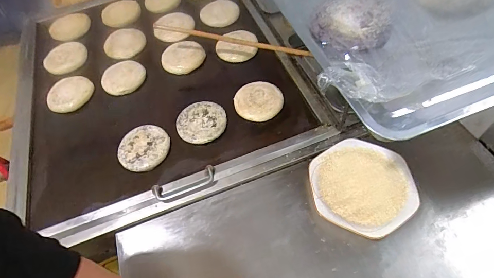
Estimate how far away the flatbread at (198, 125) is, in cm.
79.6
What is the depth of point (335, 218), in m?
0.639
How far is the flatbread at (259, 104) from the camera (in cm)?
82.0
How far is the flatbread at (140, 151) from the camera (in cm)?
77.0
